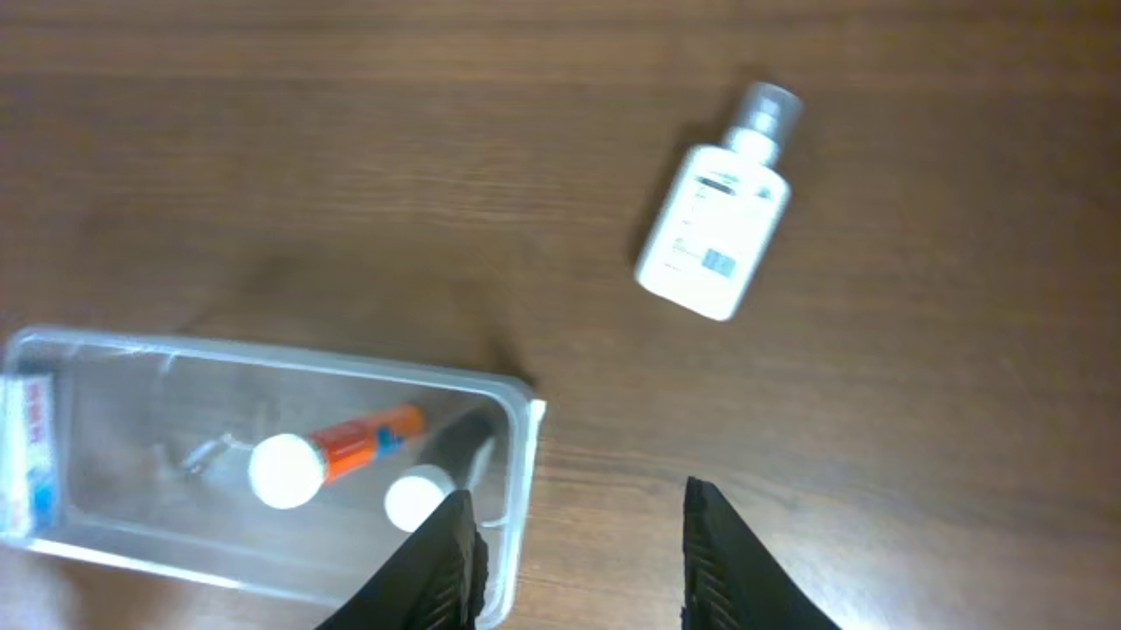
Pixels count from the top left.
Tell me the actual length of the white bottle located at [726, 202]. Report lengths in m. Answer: 0.150 m
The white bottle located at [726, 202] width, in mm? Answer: 67 mm
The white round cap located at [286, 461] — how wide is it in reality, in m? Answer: 0.035 m
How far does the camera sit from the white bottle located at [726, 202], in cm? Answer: 34.3 cm
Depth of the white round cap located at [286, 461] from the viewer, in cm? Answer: 26.6 cm
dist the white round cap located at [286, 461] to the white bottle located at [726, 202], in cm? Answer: 27.8 cm
